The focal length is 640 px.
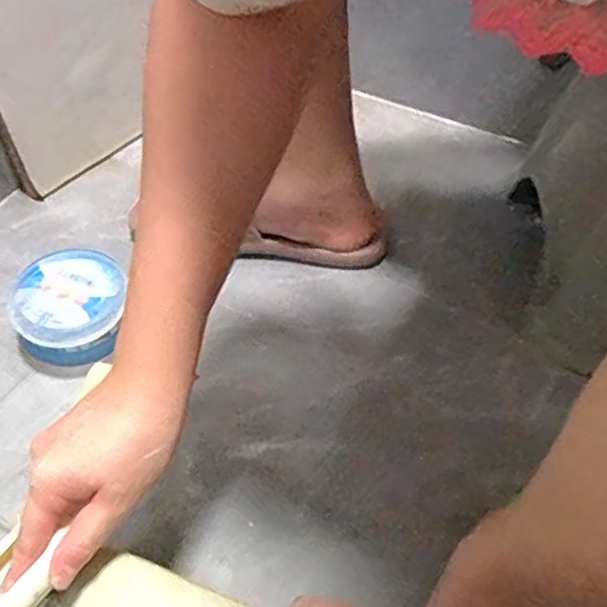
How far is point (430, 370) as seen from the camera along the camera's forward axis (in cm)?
59.6

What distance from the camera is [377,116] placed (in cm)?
82.4

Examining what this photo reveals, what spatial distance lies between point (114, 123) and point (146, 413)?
0.521m

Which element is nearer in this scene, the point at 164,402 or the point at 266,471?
the point at 164,402

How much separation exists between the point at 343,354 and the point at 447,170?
0.972ft

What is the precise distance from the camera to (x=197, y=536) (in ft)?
1.602

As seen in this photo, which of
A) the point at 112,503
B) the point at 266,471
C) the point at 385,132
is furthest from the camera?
the point at 385,132

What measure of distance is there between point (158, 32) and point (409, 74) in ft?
1.919

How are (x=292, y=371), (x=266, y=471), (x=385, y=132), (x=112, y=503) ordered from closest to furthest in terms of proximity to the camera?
(x=112, y=503)
(x=266, y=471)
(x=292, y=371)
(x=385, y=132)

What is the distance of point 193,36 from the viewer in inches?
12.72

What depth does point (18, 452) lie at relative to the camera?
516 millimetres

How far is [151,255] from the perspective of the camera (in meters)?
0.348

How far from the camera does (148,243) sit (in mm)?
348

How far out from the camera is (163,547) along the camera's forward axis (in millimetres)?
481

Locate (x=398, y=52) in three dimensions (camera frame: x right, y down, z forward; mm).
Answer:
(114, -312, 853)

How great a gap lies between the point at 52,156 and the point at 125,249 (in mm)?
136

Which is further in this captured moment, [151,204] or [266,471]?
[266,471]

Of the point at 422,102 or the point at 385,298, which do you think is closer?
the point at 385,298

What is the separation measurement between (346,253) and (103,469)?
0.394m

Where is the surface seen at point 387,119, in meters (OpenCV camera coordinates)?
(0.098, -0.223, 0.825)

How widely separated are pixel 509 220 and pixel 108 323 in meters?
0.415

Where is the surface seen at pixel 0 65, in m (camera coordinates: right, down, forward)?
(-0.309, -0.242, 0.636)

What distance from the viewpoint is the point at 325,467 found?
54.4 cm
